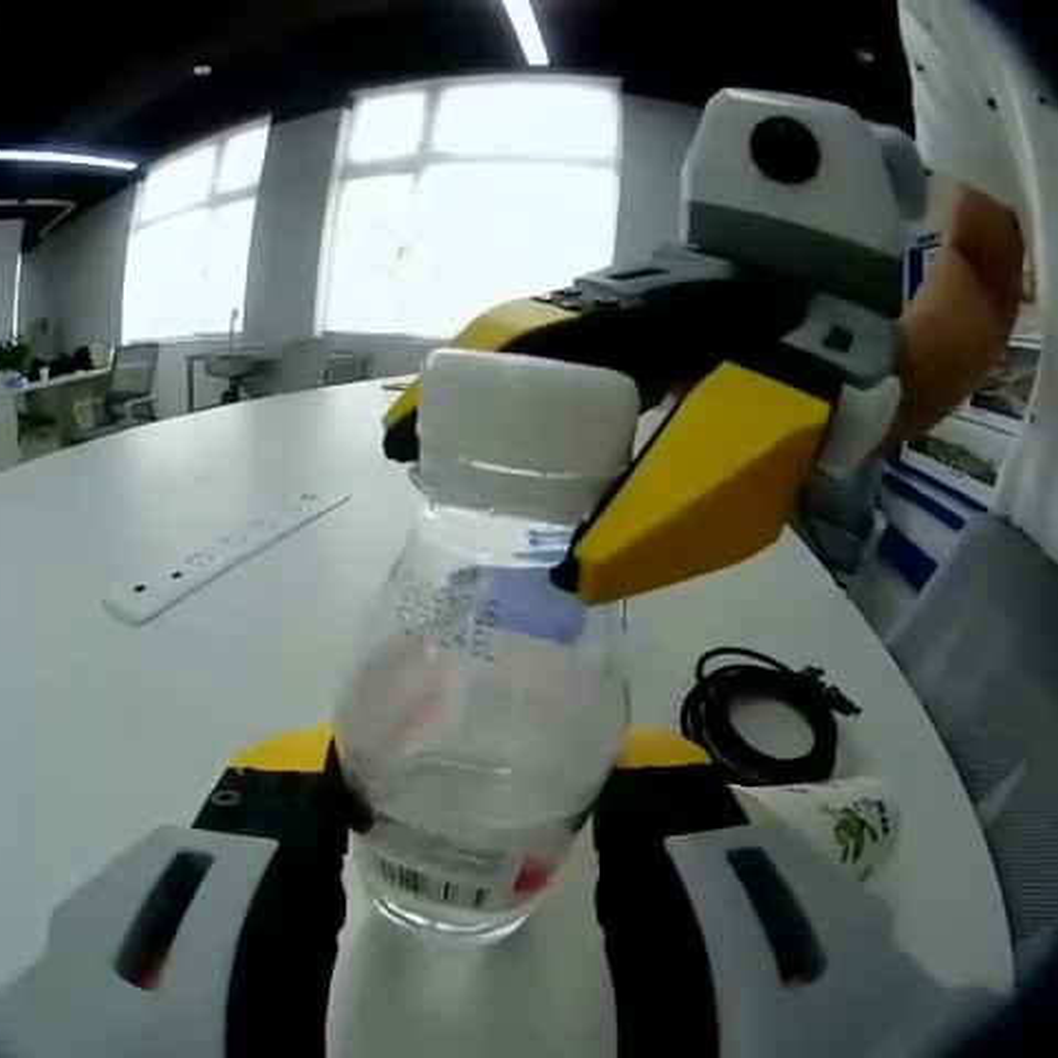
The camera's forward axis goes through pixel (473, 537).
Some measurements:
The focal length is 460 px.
Could you estimate the x, y, z coordinates of the white power strip relative to the camera? I'd like them in mm, and the axes are x right, y down, z forward.
Answer:
-238, 52, 272
